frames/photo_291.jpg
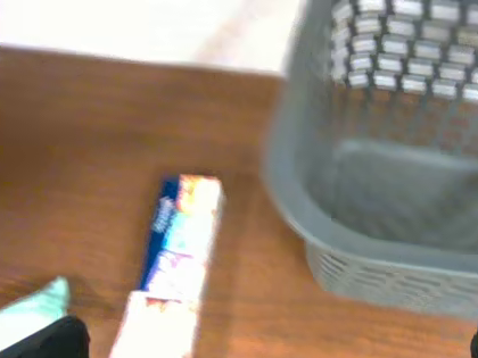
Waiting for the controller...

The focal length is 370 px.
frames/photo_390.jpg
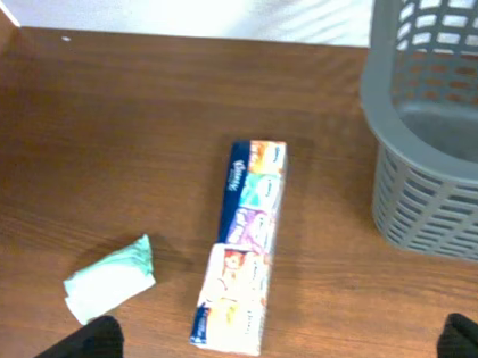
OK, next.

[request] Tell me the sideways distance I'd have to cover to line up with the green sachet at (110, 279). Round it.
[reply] Approximately 22 cm to the left.
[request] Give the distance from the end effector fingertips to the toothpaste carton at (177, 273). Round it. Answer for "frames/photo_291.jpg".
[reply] My estimate: 35 cm.
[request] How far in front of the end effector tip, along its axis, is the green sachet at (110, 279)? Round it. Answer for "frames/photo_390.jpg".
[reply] About 29 cm, forward only.
